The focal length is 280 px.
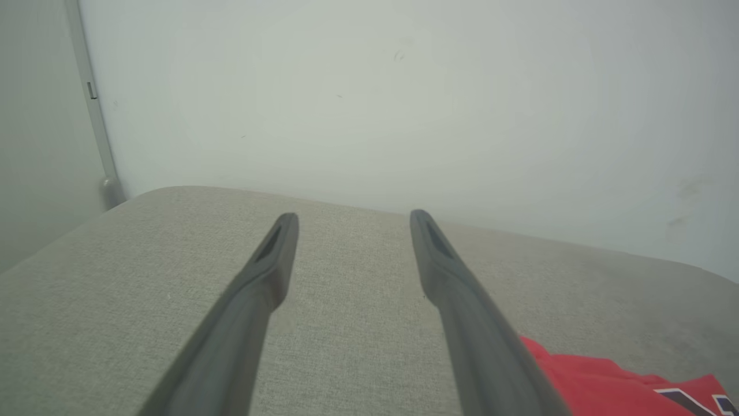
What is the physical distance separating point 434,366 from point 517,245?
286 mm

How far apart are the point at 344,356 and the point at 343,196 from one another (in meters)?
0.486

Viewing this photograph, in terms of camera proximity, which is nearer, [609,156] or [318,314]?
[318,314]

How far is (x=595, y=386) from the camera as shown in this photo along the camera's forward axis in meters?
0.216

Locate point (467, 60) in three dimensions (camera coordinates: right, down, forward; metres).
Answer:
(0.197, -0.268, 0.559)

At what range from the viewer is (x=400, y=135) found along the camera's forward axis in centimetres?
63.0

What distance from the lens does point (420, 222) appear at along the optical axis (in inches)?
3.76

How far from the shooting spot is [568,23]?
52.1 centimetres

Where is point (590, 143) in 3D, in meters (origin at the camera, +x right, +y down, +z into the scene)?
(0.486, -0.117, 0.608)

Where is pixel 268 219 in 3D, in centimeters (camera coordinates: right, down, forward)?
(-14.9, 3.4, 42.6)

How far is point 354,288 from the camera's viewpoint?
1.029ft

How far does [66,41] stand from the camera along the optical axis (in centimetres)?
54.6

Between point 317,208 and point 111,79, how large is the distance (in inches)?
23.34

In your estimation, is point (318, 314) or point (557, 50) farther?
point (557, 50)

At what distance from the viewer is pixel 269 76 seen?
598mm

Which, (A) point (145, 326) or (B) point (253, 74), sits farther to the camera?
(B) point (253, 74)

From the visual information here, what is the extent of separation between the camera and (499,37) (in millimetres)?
539

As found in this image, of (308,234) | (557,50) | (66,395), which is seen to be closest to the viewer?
(66,395)

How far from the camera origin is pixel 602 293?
1.197ft

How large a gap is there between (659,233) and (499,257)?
614 millimetres

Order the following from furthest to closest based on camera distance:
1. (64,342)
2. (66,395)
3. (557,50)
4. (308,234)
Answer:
(557,50), (308,234), (64,342), (66,395)

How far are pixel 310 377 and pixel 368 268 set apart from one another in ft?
0.476

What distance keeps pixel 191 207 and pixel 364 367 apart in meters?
0.356
